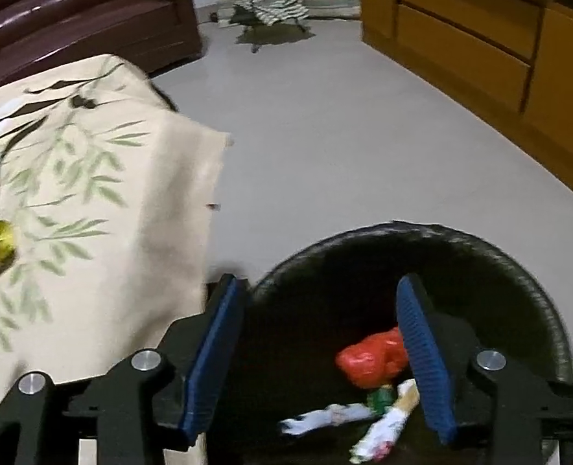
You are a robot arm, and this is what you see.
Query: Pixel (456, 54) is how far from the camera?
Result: 118.4 cm
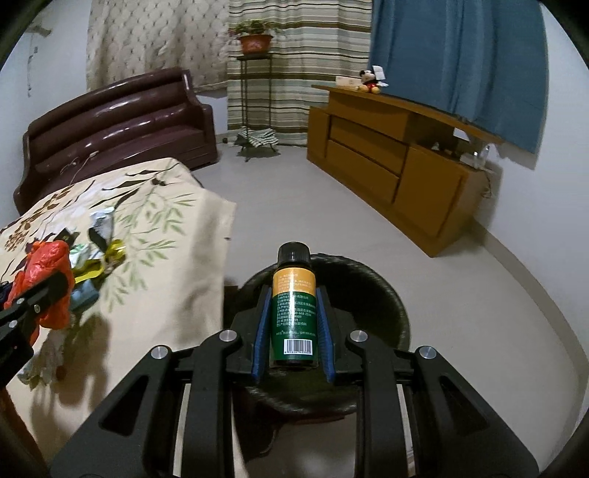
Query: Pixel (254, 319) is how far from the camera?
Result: 9.0 cm
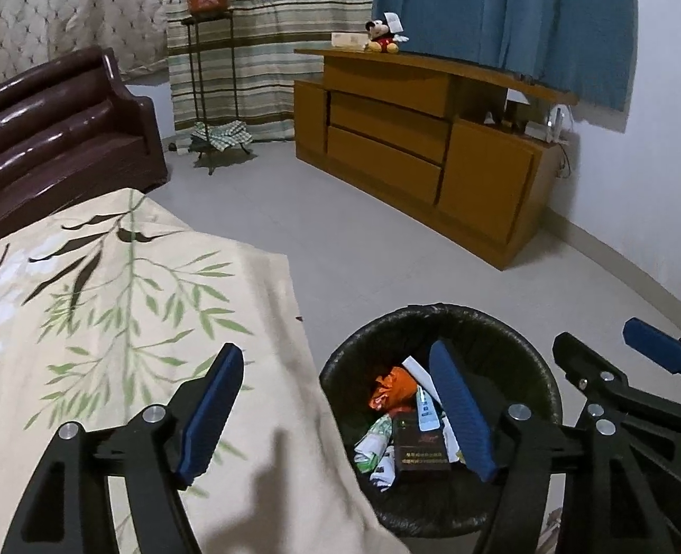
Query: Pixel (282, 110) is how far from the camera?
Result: 195.3 cm
